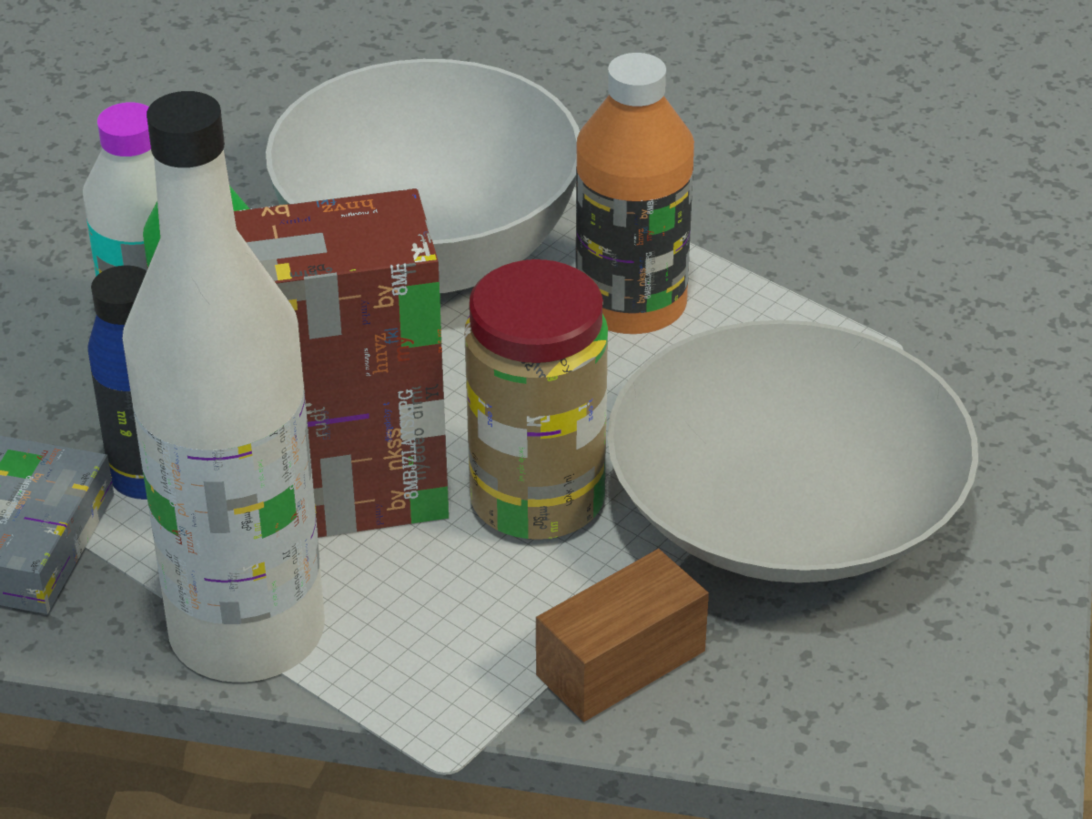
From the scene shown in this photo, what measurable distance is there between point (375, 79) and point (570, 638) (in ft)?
1.431

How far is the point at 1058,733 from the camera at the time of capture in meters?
1.141

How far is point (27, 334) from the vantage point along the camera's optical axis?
136.0cm

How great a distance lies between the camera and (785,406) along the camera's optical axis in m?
1.291

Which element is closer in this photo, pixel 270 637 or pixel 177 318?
pixel 177 318

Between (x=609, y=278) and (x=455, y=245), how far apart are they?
0.291 ft

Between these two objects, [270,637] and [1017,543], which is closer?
[270,637]

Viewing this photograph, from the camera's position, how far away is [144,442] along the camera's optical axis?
3.560 feet

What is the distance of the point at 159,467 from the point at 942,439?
0.405 meters

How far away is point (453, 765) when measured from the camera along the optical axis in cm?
112.6

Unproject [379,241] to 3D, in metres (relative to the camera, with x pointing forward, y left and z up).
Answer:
(1.146, 0.078, 0.078)

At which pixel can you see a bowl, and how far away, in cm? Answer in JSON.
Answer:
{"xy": [792, 449], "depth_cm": 127.9}

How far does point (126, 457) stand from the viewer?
1.240 meters

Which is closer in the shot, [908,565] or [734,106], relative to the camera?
[908,565]

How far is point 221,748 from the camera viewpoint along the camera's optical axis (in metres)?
2.360

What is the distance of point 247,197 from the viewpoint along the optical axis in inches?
57.21

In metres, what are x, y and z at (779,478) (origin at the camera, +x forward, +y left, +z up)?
(1.263, -0.120, -0.035)

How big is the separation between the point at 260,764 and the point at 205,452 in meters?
1.325
